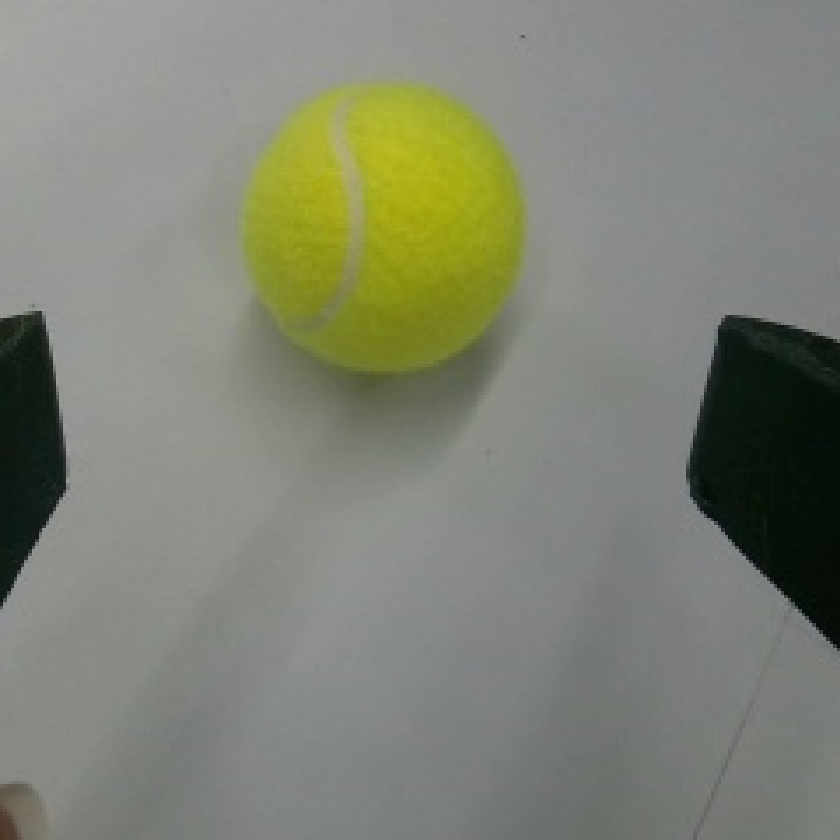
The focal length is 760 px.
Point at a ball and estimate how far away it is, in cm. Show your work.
Location: (383, 229)
Edges: (383, 85), (383, 372)
Span in pixels = 372 - 85 = 287 px
True span: about 6.2 cm
Depth = focal length * true span / span in pixels = 760 * 6.2 / 287 = 16.4 cm
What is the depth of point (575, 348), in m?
0.21
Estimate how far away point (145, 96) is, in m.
0.24
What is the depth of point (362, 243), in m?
0.15
